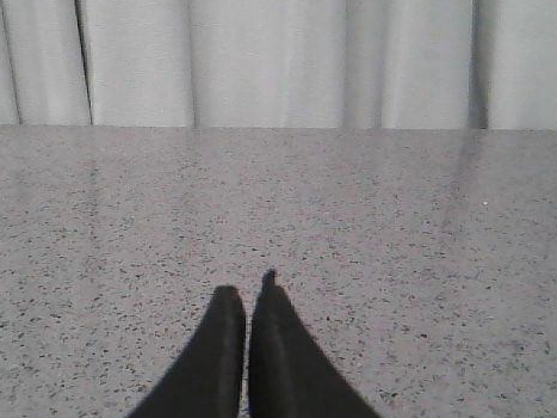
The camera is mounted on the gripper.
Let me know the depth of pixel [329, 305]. Approx. 31.5 centimeters
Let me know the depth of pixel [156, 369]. Approx. 26.3 centimeters
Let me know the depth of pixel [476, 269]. Approx. 35.7 centimeters
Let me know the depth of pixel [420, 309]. Approx. 31.5 centimeters
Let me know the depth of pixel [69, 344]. Approx. 27.7 centimeters
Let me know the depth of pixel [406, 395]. Approx. 25.5 centimeters
